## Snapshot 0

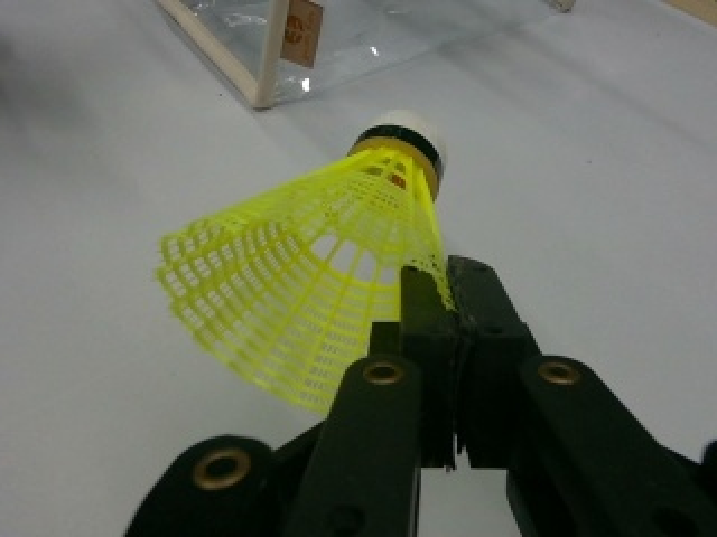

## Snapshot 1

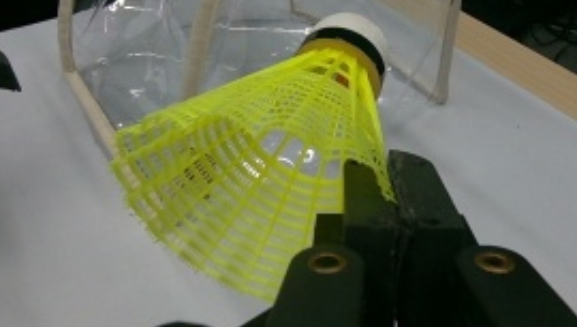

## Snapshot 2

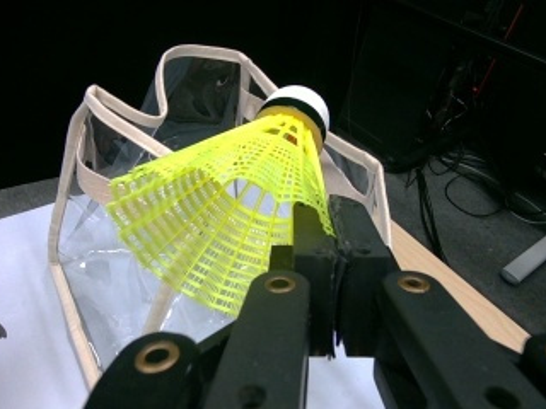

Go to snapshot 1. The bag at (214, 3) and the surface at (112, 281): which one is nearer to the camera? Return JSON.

{"answer": "bag at (214, 3)"}

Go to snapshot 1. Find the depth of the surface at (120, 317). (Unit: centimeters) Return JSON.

{"answer_cm": 26.1}

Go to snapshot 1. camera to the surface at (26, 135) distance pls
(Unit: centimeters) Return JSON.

{"answer_cm": 36.6}

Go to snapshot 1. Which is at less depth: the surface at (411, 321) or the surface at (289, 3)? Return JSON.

{"answer": "surface at (411, 321)"}

